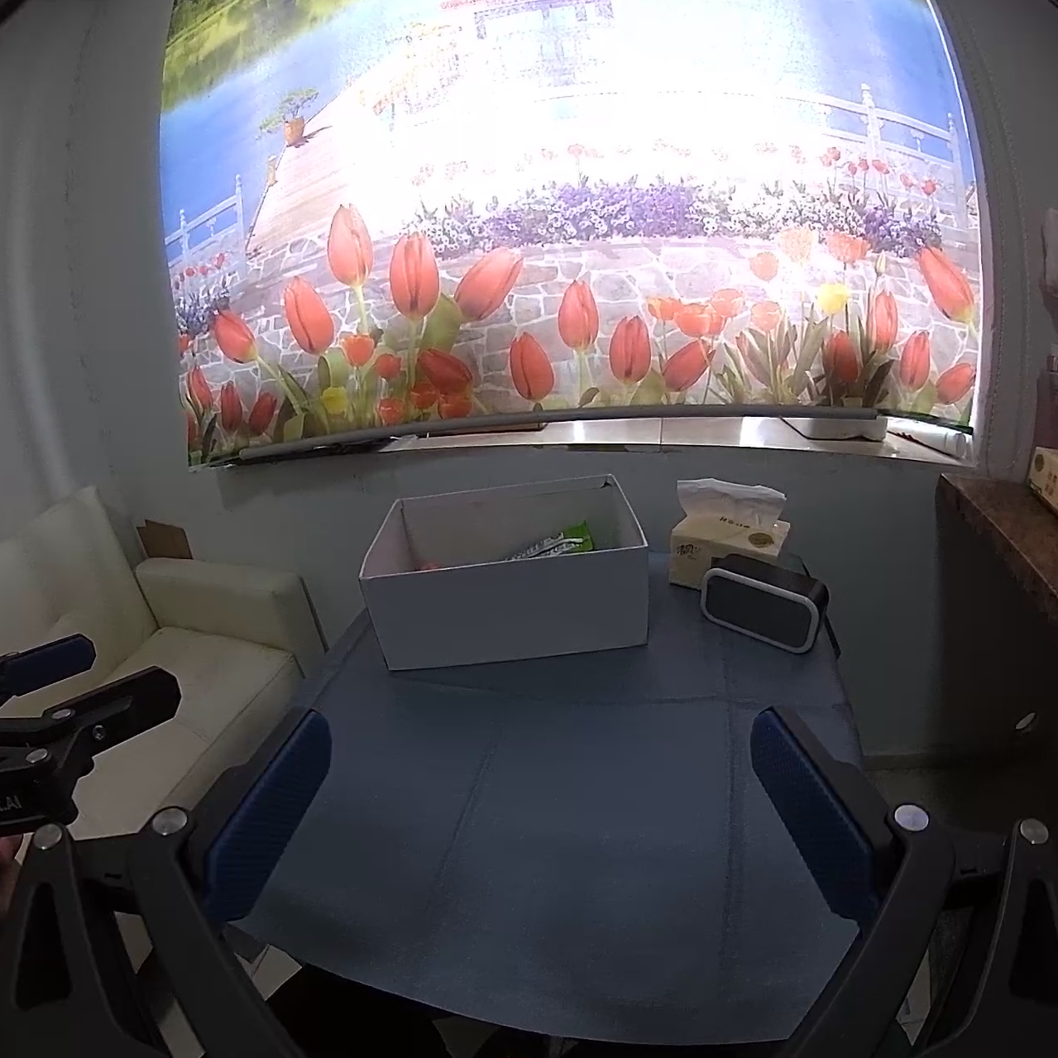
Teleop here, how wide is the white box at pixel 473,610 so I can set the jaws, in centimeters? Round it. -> I'd say 28 centimeters.
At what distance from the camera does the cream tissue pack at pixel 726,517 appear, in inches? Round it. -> Somewhere near 23 inches.
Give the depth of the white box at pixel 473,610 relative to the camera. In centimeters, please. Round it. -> I'd estimate 50 centimeters.
